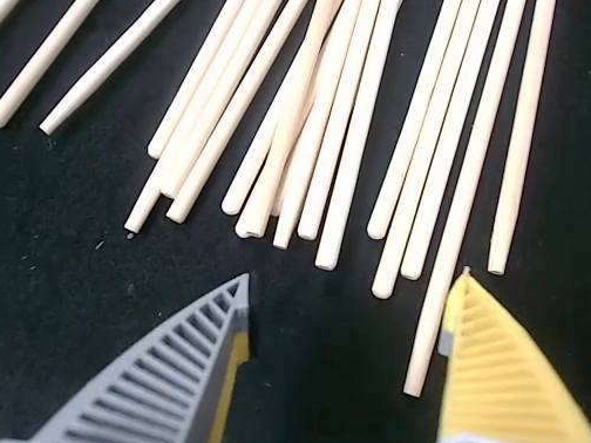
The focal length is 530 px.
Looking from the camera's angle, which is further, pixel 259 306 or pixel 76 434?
pixel 259 306

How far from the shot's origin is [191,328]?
0.372ft

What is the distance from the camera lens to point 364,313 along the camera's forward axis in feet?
0.53

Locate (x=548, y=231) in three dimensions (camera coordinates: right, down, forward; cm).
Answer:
(7.9, 0.3, 16.7)

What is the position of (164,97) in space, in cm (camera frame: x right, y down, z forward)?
(-4.6, -4.3, 18.6)

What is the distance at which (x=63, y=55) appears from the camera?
190 mm

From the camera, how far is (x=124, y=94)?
0.19m

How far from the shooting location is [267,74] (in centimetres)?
18.5

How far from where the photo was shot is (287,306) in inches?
6.47

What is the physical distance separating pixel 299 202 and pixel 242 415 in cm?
6.7

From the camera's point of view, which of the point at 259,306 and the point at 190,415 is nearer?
the point at 190,415

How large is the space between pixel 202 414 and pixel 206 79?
4.83 inches

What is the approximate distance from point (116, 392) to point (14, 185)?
11.4 cm

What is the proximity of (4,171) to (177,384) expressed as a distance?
0.12m

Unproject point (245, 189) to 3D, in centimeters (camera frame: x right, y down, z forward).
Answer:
(-1.6, -1.1, 17.3)

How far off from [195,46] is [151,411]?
13.8cm

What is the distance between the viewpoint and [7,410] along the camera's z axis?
0.519 feet

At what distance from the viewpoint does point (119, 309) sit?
0.17 meters

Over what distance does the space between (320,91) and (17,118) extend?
10.7 cm

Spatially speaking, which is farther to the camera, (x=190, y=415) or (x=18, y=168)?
(x=18, y=168)

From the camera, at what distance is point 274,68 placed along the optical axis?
0.18m
